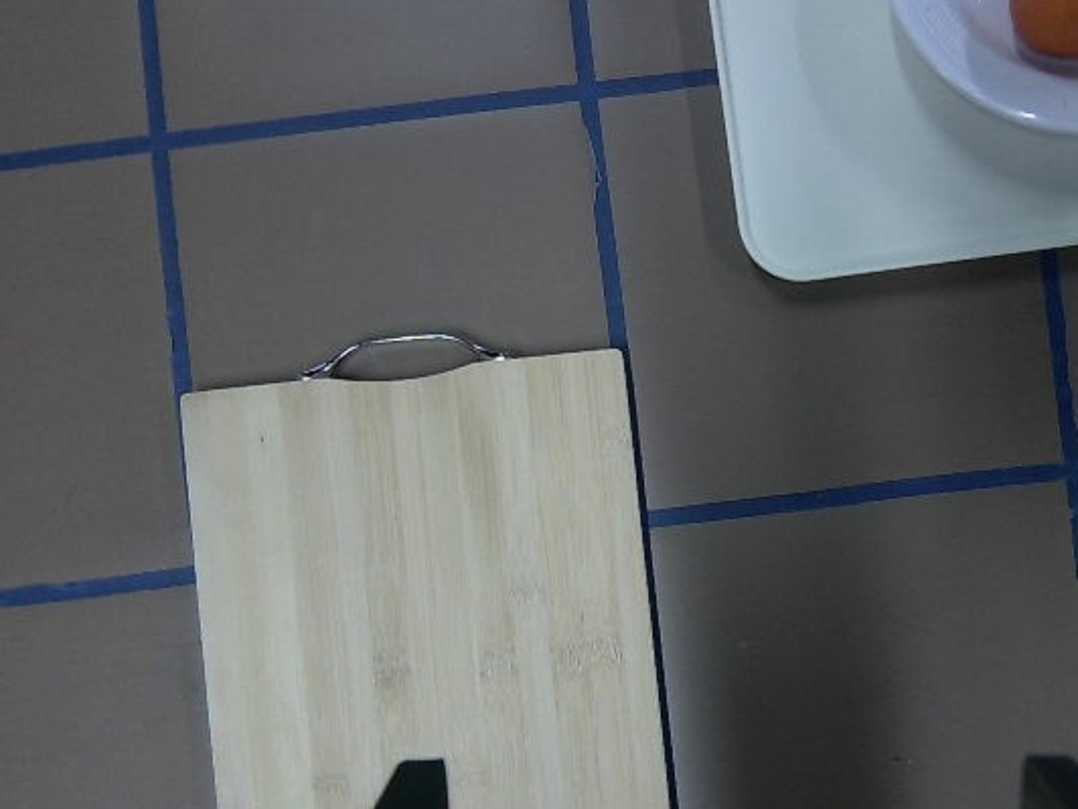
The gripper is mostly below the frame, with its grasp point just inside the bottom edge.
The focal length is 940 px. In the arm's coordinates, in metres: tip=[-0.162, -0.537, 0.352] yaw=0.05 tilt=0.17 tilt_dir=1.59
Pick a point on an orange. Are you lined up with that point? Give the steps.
Orange: at (1074, 5)
Where the gripper would land: (680, 589)
Error right in the picture ~ 0.194 m
Error up in the picture ~ 0.284 m
Picture right, in the arm's axes = (cos(yaw), sin(yaw)) = (cos(0.05), sin(0.05)) = (0.999, 0.050)
Picture up, in the arm's axes = (-sin(yaw), cos(yaw)) = (-0.050, 0.999)
Move = error right * picture right + error up * picture up = 0.194 * (0.999, 0.050) + 0.284 * (-0.050, 0.999) = (0.180, 0.293) m
Target = tip + move = (-0.162, -0.537) + (0.180, 0.293) = (0.018, -0.244) m
Length of the move = sqrt(0.180**2 + 0.293**2) = 0.344 m
Lined up (within 0.02 m)? 0.344 >= 0.02, so no
